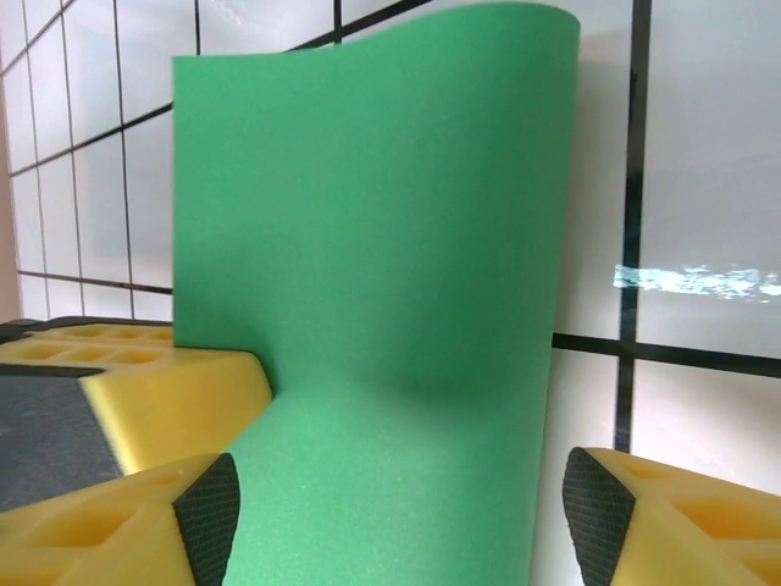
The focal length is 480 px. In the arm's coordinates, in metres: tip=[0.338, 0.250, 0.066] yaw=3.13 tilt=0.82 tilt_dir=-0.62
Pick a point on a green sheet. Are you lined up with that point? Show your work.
Green sheet: at (372, 183)
Where the gripper would land if lowered vertically: (474, 441)
Offset right in the image ≈ -0.016 m
Offset up in the image ≈ 0.060 m
Image right, in the arm's axes = (cos(yaw), sin(yaw)) = (cos(3.13), sin(3.13)) = (-1.000, 0.012)
Image up, in the arm's axes = (-sin(yaw), cos(yaw)) = (-0.012, -1.000)
Move = offset right × image right + offset up × image up = -0.016 × (-1.000, 0.012) + 0.060 × (-0.012, -1.000) = (0.015, -0.060) m
New position = tip + move = (0.338, 0.250) + (0.015, -0.060) = (0.353, 0.190) m
Length of the move = √(0.015² + (-0.060)²) = 0.062 m
Lined up (within 0.02 m)? 0.062 ≥ 0.02, so no
